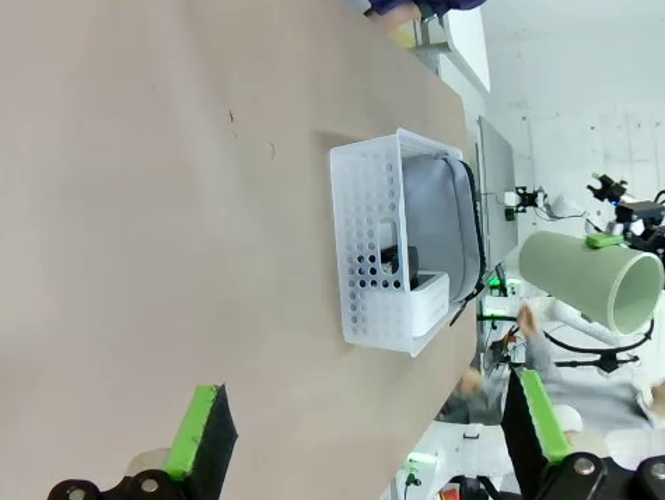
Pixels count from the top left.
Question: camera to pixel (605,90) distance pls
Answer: 307.5 cm

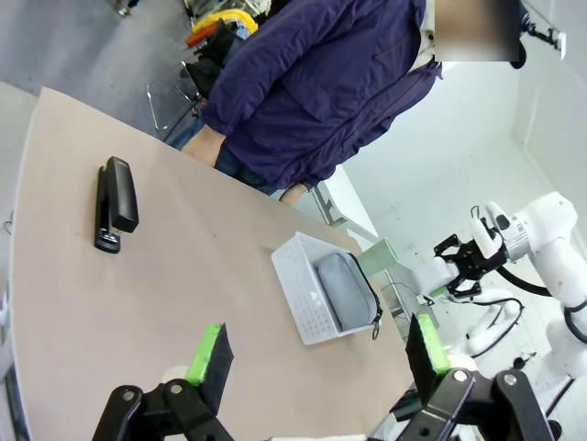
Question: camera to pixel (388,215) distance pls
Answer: 388.5 cm

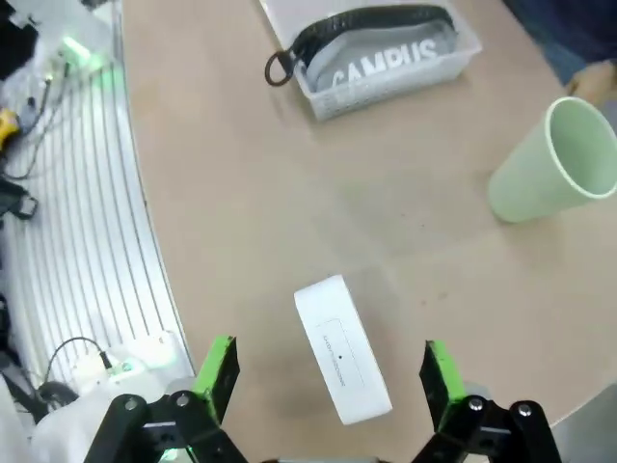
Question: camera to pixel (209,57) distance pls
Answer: 38.8 cm

